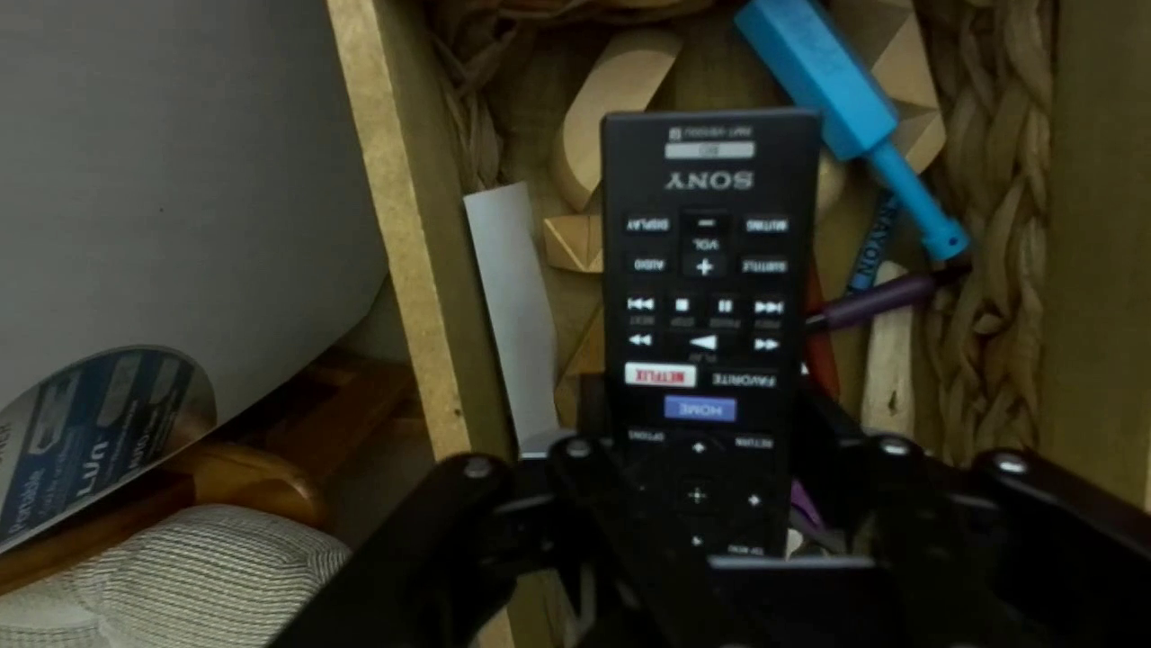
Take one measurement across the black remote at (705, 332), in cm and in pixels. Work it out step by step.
Physical size ≈ 4.3 cm
Edges: (605, 332), (802, 332)
Size in pixels = 802 - 605 = 197 px
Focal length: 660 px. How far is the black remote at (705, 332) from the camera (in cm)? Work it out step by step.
Distance = focal length * physical size / size in pixels = 660 * 4.3 / 197 = 14.4 cm
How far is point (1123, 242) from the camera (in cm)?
16.8
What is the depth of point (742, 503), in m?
0.155
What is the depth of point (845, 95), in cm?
21.2
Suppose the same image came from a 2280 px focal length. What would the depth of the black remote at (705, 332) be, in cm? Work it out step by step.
Distance = focal length * physical size / size in pixels = 2280 * 4.3 / 197 = 49.8 cm
